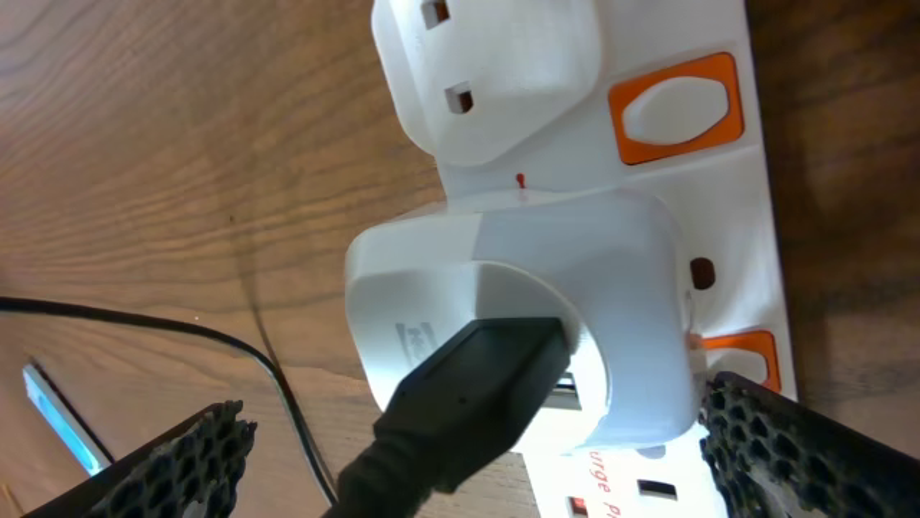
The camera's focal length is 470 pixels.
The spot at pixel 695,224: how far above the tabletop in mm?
Roughly 24 mm

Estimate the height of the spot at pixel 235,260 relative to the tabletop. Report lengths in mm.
Roughly 0 mm

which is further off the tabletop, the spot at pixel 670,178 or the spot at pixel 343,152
The spot at pixel 670,178

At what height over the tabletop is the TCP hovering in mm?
Roughly 56 mm

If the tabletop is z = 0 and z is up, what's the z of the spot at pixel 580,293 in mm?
Roughly 58 mm

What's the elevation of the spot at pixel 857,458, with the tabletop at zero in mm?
Roughly 54 mm

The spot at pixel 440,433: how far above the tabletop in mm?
Roughly 87 mm

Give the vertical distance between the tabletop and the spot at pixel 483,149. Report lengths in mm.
Roughly 28 mm

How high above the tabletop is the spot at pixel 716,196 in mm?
Roughly 22 mm

